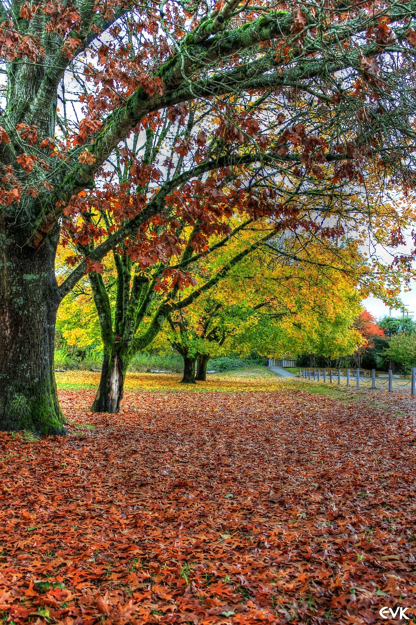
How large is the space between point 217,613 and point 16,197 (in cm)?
542

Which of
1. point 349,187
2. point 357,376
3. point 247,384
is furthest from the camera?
point 247,384

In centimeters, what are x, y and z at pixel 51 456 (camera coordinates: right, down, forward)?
(-239, 220, 622)

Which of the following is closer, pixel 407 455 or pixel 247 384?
pixel 407 455

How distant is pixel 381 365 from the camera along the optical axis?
43.9 metres

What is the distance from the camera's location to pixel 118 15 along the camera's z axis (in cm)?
705

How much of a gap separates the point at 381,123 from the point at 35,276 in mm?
5904

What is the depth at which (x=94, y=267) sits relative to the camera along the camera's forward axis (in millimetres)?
6637

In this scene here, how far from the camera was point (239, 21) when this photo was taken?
690 cm

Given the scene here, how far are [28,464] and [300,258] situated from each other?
805cm

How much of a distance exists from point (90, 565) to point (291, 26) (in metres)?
5.12

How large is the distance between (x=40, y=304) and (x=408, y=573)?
646 centimetres

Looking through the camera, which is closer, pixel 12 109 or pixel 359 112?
pixel 359 112

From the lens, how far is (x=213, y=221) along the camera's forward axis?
26.9 ft

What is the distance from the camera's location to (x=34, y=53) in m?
5.44

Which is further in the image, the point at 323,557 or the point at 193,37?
the point at 193,37

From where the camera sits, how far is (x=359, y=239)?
1234cm

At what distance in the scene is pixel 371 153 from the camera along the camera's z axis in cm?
518

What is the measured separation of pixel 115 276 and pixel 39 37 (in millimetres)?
10106

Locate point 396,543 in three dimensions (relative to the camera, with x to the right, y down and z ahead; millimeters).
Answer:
(1633, 1998, 3527)

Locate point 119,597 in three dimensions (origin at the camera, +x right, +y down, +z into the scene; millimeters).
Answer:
(-601, 1942, 2777)

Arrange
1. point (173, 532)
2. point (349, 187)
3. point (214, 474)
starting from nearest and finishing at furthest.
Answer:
point (173, 532)
point (214, 474)
point (349, 187)

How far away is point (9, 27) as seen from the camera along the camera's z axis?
5.18 metres
